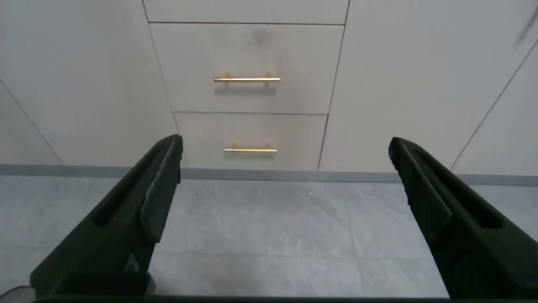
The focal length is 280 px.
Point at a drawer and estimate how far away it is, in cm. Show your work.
Position in the image: (204, 50)
Endpoints: (163, 67), (336, 69)
Span in the image = √((336 − 163)² + (69 − 67)²) = 173 px
Actual span ≈ 38.8 cm
Depth = focal length × actual span ÷ span in the image = 280 × 38.8 ÷ 173 = 62.8 cm
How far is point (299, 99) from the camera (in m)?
0.662
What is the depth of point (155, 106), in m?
0.696
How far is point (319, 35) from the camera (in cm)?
55.9
